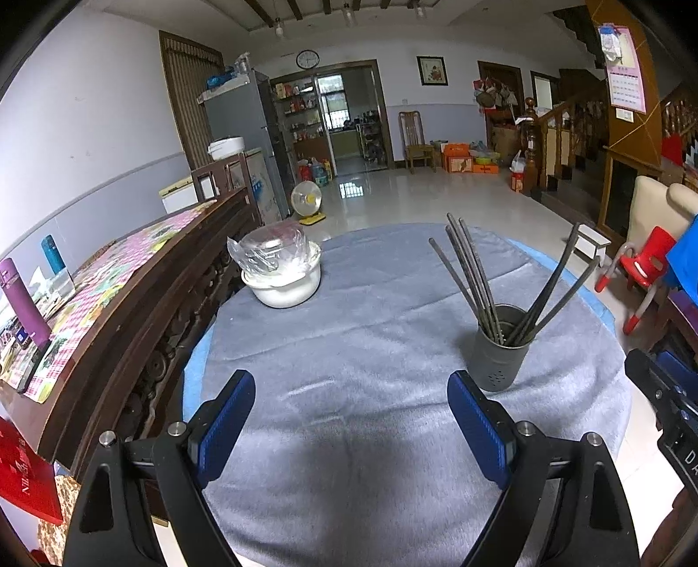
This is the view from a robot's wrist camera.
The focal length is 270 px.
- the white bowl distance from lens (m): 0.52
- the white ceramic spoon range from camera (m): Can't see any white ceramic spoon.
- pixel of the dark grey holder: (x=500, y=350)
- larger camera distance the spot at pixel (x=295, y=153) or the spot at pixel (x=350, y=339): spot at pixel (x=295, y=153)
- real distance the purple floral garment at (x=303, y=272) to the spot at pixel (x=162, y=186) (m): Purple floral garment not found.
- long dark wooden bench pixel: (x=143, y=284)
